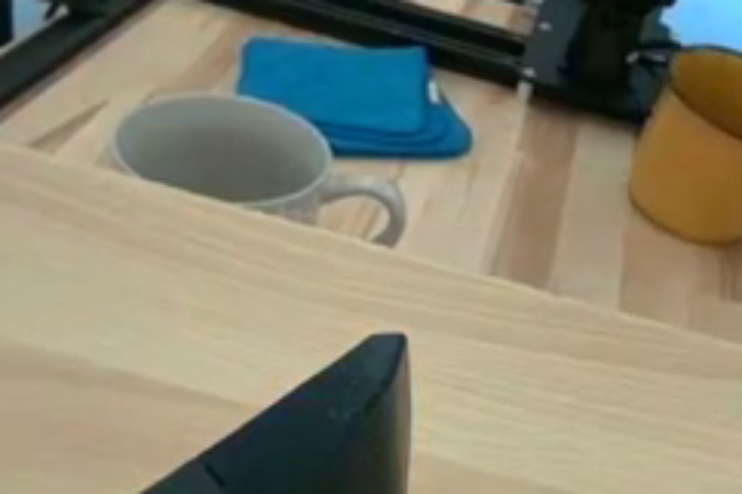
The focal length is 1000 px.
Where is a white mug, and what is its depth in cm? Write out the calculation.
Location: (222, 145)
Edge pixels: (126, 119), (400, 195)
Size in pixels = √((400 − 126)² + (195 − 119)²) = 284 px
Real size ≈ 14.6 cm
Distance from the camera = focal length × real size / size in pixels = 1000 × 14.6 / 284 = 51.4 cm
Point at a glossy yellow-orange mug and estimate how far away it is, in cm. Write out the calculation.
Location: (700, 170)
Edge pixels: (725, 50), (725, 240)
Size in pixels = 240 − 50 = 190 px
Real size ≈ 13.9 cm
Distance from the camera = focal length × real size / size in pixels = 1000 × 13.9 / 190 = 73.2 cm
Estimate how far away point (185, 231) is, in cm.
33.3
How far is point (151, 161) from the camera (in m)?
0.502
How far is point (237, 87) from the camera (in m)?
0.704
